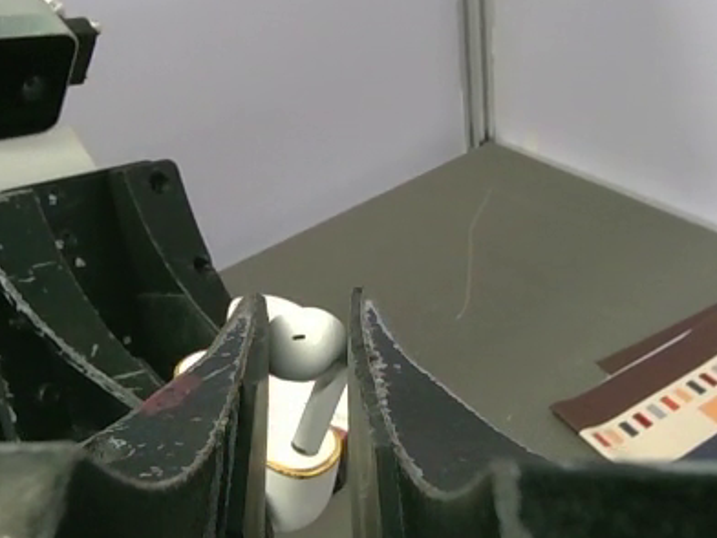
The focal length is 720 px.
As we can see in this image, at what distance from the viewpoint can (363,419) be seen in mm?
88

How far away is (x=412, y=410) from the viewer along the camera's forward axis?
9.0cm

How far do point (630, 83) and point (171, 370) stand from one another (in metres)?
0.680

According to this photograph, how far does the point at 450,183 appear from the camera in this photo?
2.849ft

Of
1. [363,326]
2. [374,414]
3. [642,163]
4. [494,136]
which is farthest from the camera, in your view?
[494,136]

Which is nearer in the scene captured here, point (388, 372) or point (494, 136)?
point (388, 372)

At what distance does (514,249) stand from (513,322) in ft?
0.382

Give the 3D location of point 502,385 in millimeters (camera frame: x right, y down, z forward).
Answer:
(115, 93, 589)

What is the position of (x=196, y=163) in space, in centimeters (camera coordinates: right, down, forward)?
(-17.5, -11.4, 76.4)

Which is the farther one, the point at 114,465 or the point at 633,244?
the point at 633,244

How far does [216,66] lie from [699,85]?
486 mm

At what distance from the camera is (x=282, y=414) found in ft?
0.589

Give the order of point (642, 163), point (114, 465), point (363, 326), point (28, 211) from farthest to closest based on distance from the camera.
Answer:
1. point (642, 163)
2. point (28, 211)
3. point (363, 326)
4. point (114, 465)

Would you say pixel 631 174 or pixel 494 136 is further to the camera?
pixel 494 136

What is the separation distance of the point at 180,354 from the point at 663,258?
23.10 inches

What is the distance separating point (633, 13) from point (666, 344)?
1.144ft

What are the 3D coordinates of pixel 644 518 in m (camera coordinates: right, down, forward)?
(0.013, 0.011, 0.034)

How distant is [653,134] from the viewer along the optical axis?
2.535ft

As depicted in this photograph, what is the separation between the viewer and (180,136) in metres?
0.740

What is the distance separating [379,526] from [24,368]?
0.174 m

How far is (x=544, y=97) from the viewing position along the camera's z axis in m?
0.876

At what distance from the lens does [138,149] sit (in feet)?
2.359

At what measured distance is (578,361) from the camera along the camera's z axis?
603 millimetres
